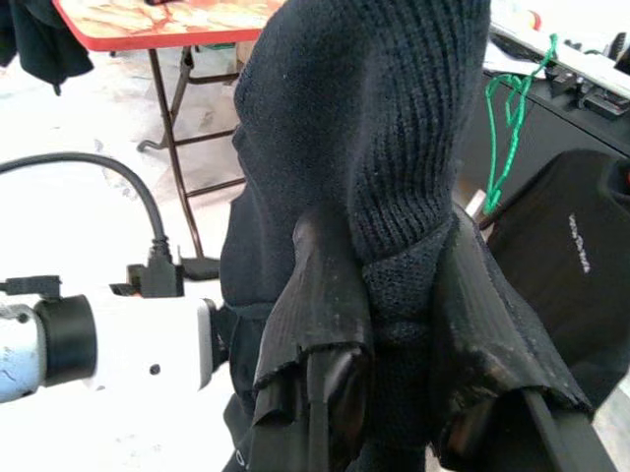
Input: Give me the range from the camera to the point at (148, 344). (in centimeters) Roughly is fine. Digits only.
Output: 20
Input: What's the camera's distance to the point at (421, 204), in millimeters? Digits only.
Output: 64
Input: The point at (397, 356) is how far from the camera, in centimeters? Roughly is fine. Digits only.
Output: 7
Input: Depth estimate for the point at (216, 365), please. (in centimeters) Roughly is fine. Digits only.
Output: 21
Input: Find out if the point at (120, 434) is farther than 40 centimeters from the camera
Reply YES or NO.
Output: YES
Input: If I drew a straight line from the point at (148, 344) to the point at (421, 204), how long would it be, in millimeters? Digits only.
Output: 183
